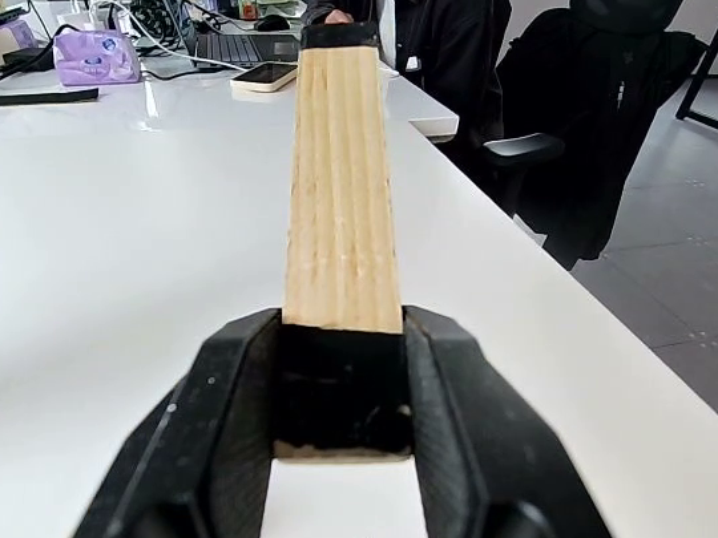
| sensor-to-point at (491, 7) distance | 0.851 m |
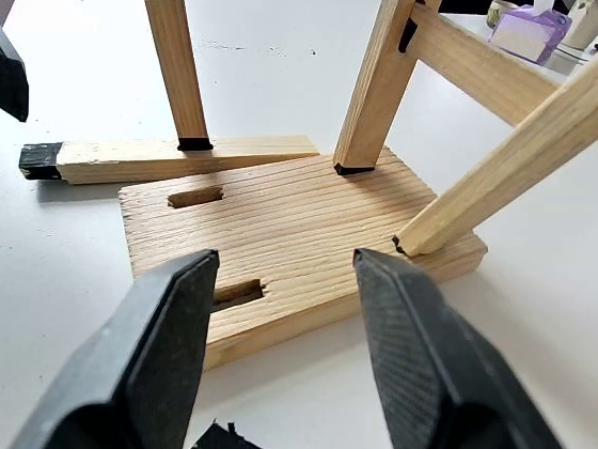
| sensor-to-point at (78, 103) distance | 0.327 m |
